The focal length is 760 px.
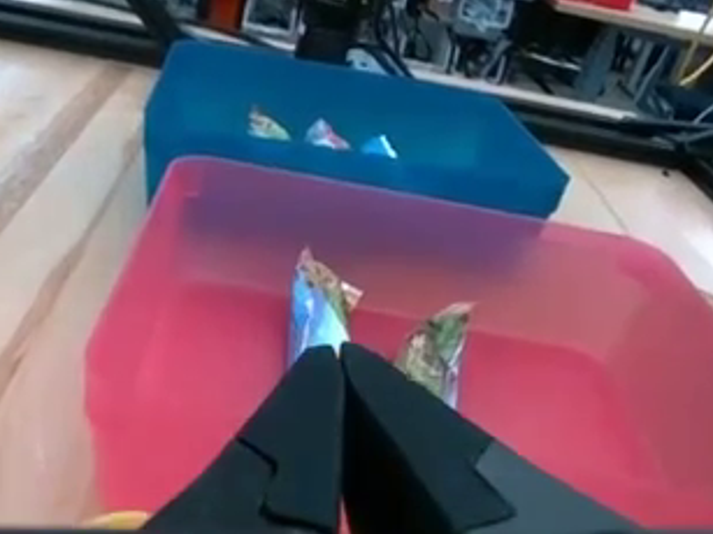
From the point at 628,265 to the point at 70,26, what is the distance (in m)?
0.55

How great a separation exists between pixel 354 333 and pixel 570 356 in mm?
120

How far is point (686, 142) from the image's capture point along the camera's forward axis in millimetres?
772

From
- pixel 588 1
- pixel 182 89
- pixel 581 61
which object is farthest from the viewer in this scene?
pixel 581 61

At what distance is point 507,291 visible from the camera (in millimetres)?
414

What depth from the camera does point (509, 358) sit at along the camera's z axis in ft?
1.34

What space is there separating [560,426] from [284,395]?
0.31 meters

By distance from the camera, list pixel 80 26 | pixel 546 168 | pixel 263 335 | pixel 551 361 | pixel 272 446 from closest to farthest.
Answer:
pixel 272 446 → pixel 263 335 → pixel 551 361 → pixel 546 168 → pixel 80 26

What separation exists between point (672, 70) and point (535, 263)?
2.62 metres

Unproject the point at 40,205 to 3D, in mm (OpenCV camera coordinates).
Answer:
(-188, -37, 426)

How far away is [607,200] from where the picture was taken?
645 millimetres

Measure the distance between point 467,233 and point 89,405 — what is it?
9.17 inches

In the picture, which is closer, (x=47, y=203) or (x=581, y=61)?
(x=47, y=203)

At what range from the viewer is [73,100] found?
0.57 meters

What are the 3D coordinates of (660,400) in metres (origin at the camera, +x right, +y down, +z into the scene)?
(0.136, 0.060, 0.361)

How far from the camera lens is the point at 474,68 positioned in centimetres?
233.9

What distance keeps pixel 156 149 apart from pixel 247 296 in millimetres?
99

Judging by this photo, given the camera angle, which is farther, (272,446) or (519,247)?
(519,247)

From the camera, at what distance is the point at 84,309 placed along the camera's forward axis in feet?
1.16

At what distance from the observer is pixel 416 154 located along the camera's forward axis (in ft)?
1.95

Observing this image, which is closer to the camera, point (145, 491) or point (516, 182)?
point (145, 491)

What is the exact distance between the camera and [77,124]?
535 mm

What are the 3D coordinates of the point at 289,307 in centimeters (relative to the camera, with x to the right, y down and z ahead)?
(-3.6, 2.1, 39.2)
